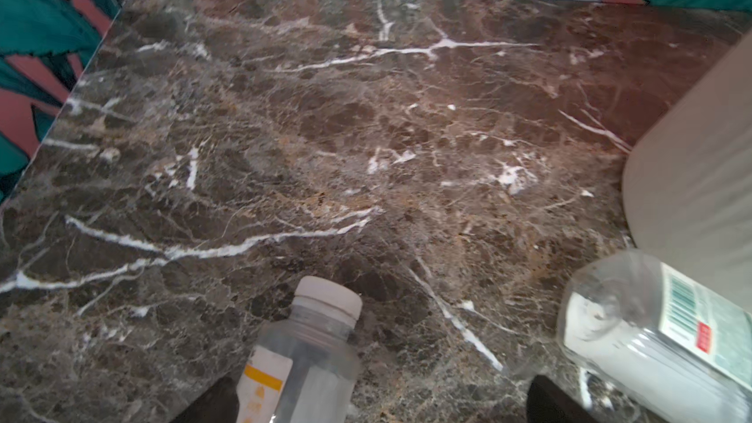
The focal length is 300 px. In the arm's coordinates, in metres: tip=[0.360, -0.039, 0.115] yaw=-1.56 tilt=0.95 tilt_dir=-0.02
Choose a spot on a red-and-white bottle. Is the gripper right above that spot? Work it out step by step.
Red-and-white bottle: pixel (653, 346)
Going straight down, the gripper lands at: (367, 391)
Offset right in the picture: about 0.131 m
Offset up in the picture: about 0.017 m
Picture right, in the arm's axes = (cos(yaw), sin(yaw)) = (cos(-1.56), sin(-1.56)) = (0.011, -1.000)
Picture up, in the arm's axes = (-sin(yaw), cos(yaw)) = (1.000, 0.011)
Move = offset right * picture right + offset up * picture up = 0.131 * (0.011, -1.000) + 0.017 * (1.000, 0.011) = (0.018, -0.131) m
New position = tip + move = (0.360, -0.039) + (0.018, -0.131) = (0.378, -0.170) m
Distance to move = sqrt(0.018^2 + (-0.131)^2) = 0.132 m
Lined up (within 0.02 m)? 0.132 >= 0.02, so no
